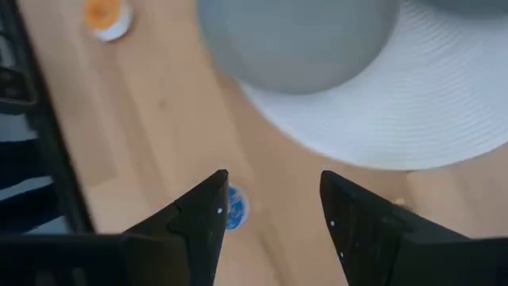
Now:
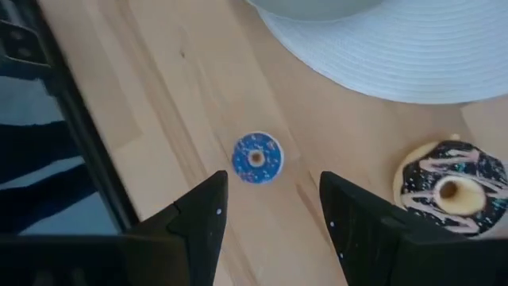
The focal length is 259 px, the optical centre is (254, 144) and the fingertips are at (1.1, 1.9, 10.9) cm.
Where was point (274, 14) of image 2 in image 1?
[251, 86]
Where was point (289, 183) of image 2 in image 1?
[251, 233]
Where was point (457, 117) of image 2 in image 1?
[403, 182]
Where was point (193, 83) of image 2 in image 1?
[170, 132]
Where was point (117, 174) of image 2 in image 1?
[86, 207]
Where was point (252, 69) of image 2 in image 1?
[226, 127]
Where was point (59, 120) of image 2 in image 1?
[31, 139]
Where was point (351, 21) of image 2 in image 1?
[317, 95]
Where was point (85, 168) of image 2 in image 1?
[53, 191]
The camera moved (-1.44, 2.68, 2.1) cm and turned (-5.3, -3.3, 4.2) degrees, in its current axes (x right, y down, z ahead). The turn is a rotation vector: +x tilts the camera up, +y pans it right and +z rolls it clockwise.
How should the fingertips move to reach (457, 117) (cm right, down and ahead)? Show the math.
Match in image 1: (403, 182)
Lens distortion: small
Corrected for the turn = (403, 182) rotated by (5.3, 3.3, -4.2) degrees = (424, 147)
Disparity in x = 424 − 457 = -33 px
Pixels from centre = 424 − 254 = 170 px
Depth = (focal length × move right − pixels from centre × move ahead) / disparity = (259 × (-1.44) − 170 × 2.1) / (-33) = (-372.96 − 357) / (-33) = -729.96 / (-33) = 22.1 cm
Right of the camera ≈ 17.6 cm
Down from the camera ≈ -2.3 cm
Offset = (right, down, depth) − fingertips = (17.6, -2.3, 22.1) − (1.1, 1.9, 10.9) = (16.5, -4.2, 11.2) cm
If I closed now, would that point be between the fingertips? no
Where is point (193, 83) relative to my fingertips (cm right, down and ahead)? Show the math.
Match in image 1: (170, 132)
Lens distortion: small
Corrected for the turn = (170, 132) rotated by (5.3, 3.3, -4.2) degrees = (184, 114)
Disparity in y = 114 − 83 = 31 px
Pixels from centre = 114 − 144 = -30 px
Depth = (focal length × move down − pixels from centre × move ahead) / disparity = (259 × 2.68 − (-30) × 2.1) / 31 = (694.12 − (-63)) / 31 = 757.12 / 31 = 24.4 cm
Right of the camera = (x − centre x) × depth / focal length = (193 − 254) × 24.4 / 259 = -5.7 cm
Down from the camera = (y − centre y) × depth / focal length = (83 − 144) × 24.4 / 259 = -5.7 cm
Offset = (right, down, depth) − fingertips = (-5.7, -5.7, 24.4) − (1.1, 1.9, 10.9) = (-6.8, -7.6, 13.5) cm
If I closed now, would that point be between the fingertips? no
